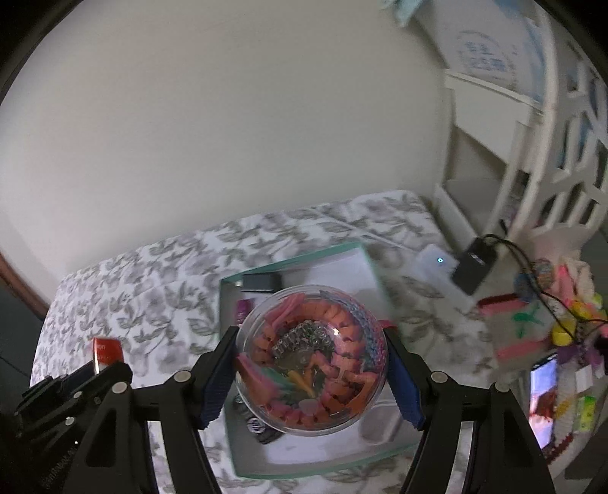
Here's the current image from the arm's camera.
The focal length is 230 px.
**Distance of point 285,287 from the lens?**
About 35.1 cm from the camera.

**Estimate the distance between the camera and point 404,273.**
Roughly 33.6 cm from the viewpoint.

**please estimate depth for point 420,349**
About 26.1 cm from the camera.

**Find how much deeper point 369,195 is than point 152,326 in this image.**
11.2 cm, approximately.

**Estimate the camera's range to point 423,277.**
Estimated at 32.1 cm.

**Tell me the distance from the viewpoint to point 231,289.**
The camera is 35.8 cm from point 231,289.

